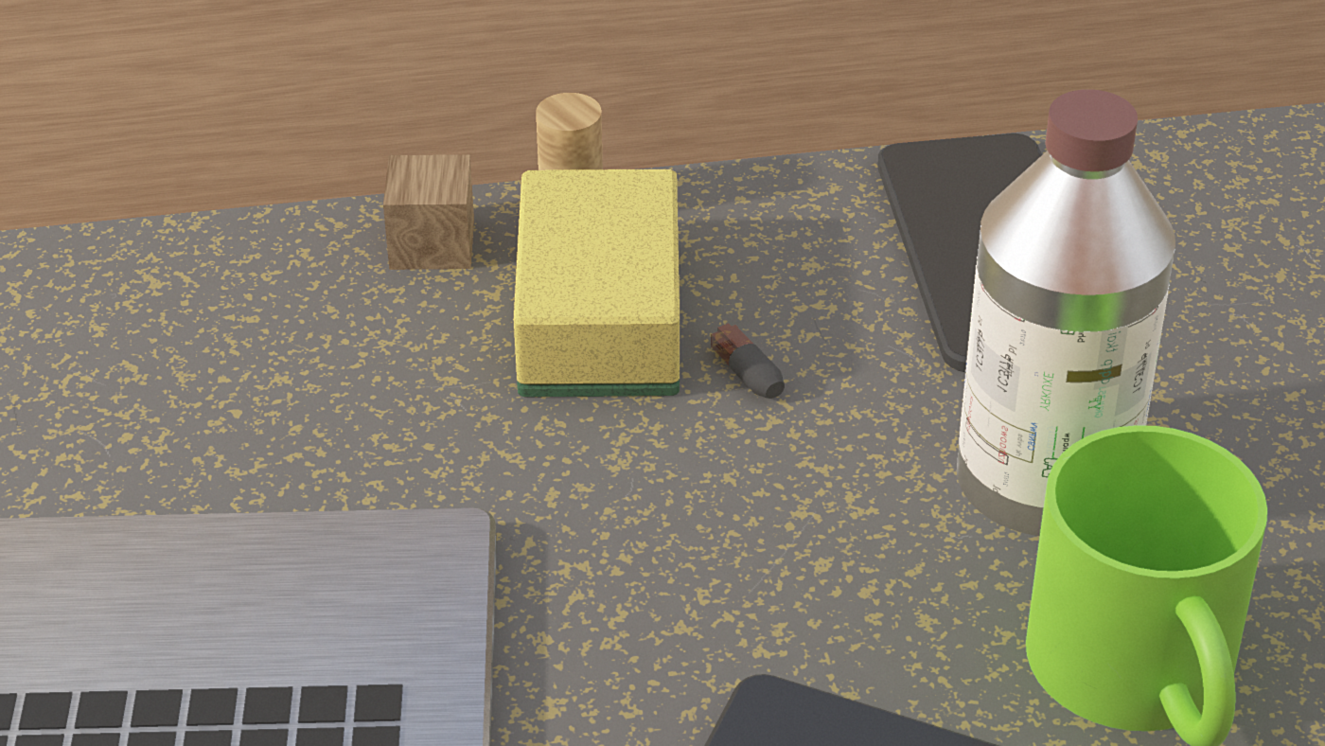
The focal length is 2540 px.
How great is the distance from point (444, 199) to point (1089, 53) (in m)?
0.62

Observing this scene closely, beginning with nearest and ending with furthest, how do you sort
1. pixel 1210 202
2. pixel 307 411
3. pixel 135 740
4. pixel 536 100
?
pixel 135 740, pixel 307 411, pixel 1210 202, pixel 536 100

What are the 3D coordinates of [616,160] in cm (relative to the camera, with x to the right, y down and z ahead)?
(-2.8, -12.9, 154.8)

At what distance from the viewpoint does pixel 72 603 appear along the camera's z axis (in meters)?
0.91

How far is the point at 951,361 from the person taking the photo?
1019 millimetres

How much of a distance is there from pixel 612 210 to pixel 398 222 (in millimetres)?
91

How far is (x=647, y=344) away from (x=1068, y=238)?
0.19 meters

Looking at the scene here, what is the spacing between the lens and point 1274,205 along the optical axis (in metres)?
1.10

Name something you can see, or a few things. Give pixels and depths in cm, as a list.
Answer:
- bottle [1062, 309]: 87.9 cm
- block [429, 212]: 105.2 cm

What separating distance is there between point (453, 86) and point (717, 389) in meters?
0.53

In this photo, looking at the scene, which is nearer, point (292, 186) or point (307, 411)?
point (307, 411)

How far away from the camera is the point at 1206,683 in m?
0.82

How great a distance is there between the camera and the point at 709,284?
3.491ft

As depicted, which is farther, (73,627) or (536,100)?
(536,100)

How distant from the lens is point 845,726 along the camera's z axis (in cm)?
87.1

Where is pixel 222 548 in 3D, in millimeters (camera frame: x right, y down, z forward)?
(-161, 64, 931)

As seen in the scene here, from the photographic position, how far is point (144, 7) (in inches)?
56.18

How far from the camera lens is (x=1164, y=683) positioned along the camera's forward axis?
0.86m
